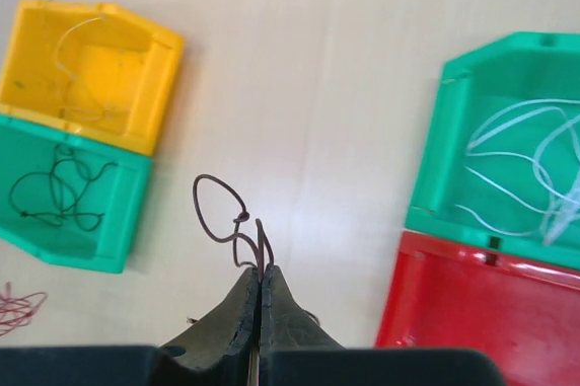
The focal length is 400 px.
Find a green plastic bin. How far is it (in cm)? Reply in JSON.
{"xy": [56, 193], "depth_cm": 46.9}
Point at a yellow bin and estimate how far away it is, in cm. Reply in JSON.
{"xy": [89, 69], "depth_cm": 46.0}
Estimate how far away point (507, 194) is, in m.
0.28
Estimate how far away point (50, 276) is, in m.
0.48
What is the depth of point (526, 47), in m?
0.21
